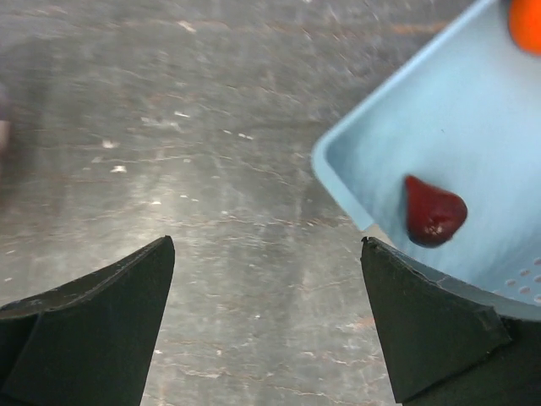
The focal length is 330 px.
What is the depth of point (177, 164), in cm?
30.1
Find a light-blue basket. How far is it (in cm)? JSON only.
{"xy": [397, 127], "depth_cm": 29.2}
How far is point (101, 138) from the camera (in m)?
0.301
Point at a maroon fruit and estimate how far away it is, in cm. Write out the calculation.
Pixel: (433, 212)
Edge pixels: (416, 243), (439, 189)
Apparent span = sqrt((439 - 416)^2 + (243 - 189)^2) = 59 px
Actual span: about 4.9 cm
Depth = focal length * actual span / apparent span = 330 * 4.9 / 59 = 27.4 cm
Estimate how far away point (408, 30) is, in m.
0.287
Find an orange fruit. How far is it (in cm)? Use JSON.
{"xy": [528, 20], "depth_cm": 26.3}
